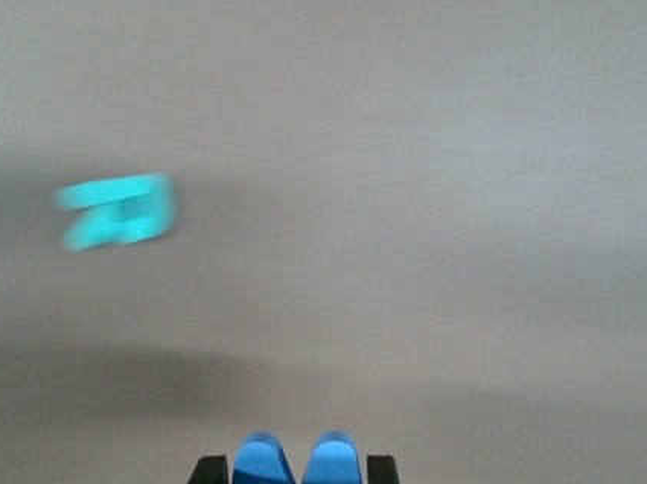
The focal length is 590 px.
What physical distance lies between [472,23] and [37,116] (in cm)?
17.7

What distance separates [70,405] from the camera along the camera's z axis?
24.6cm

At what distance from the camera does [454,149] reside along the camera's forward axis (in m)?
0.246

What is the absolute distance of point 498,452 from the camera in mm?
262

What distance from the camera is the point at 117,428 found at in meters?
0.249

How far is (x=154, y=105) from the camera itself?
0.236 m

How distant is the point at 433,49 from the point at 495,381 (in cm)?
14.5

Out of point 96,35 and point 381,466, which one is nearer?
point 381,466

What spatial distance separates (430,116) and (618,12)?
0.296 feet

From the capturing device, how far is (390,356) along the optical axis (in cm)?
25.4

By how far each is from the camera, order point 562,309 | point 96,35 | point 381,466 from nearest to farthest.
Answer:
point 381,466, point 96,35, point 562,309

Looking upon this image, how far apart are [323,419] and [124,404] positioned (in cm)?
8.5

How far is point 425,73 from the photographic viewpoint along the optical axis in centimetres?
24.2

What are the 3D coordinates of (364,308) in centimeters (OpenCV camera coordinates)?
(1.8, 2.8, 25.1)

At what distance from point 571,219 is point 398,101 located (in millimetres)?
91

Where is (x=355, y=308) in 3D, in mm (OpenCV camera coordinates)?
(14, 28, 251)

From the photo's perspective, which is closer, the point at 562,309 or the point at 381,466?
the point at 381,466

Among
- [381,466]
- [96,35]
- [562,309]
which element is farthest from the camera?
[562,309]

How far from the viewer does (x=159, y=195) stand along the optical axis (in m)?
0.237

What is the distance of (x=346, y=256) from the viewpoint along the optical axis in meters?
0.248

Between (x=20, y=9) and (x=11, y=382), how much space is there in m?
0.148

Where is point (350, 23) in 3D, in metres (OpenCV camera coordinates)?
(0.011, -0.087, 0.238)
